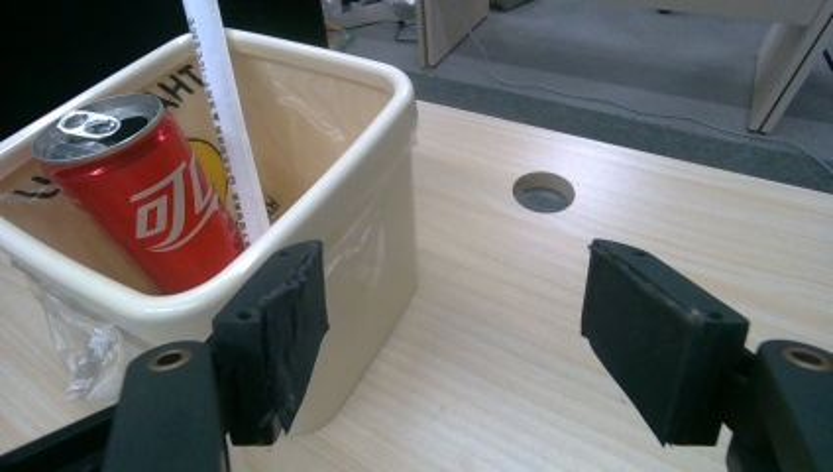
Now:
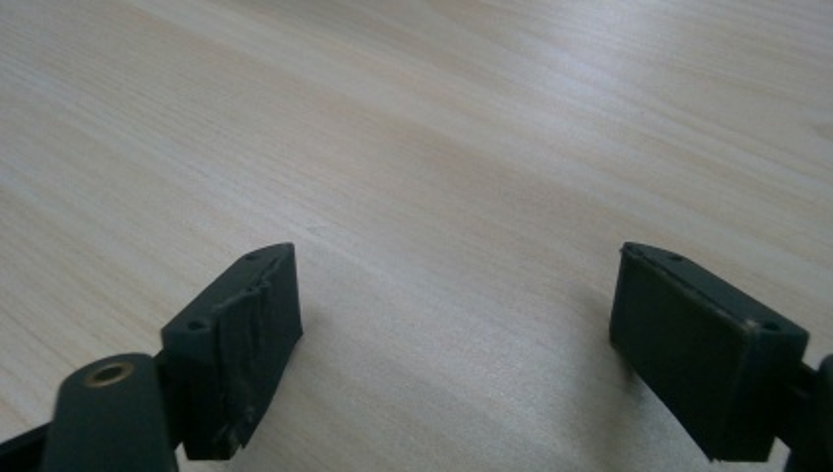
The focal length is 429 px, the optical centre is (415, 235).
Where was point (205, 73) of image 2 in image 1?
out of view
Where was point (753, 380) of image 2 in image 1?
on the gripper
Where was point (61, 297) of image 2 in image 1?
out of view
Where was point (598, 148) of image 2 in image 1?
out of view
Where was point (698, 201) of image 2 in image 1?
out of view
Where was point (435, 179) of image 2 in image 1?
out of view
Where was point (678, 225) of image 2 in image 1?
out of view
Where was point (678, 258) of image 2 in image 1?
on the gripper
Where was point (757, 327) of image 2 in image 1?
on the gripper
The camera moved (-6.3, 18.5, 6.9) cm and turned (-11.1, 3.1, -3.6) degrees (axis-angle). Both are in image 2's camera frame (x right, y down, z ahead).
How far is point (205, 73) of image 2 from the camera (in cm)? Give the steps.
Match in image 1: out of view, so can't triangulate
Depth by eye ≈ 14.9 cm
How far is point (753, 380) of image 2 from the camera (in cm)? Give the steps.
Match in image 1: it moves with the camera, so can't triangulate
Depth by eye ≈ 5.9 cm
